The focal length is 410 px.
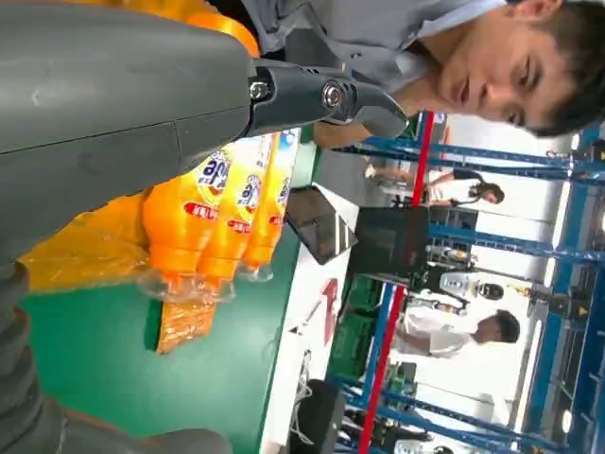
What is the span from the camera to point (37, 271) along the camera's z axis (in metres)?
0.33

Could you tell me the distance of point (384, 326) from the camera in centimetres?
228.1

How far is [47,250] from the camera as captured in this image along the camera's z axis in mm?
329

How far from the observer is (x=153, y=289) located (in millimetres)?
453

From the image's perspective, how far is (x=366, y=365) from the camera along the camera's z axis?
237.3cm

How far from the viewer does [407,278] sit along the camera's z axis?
1.90 metres
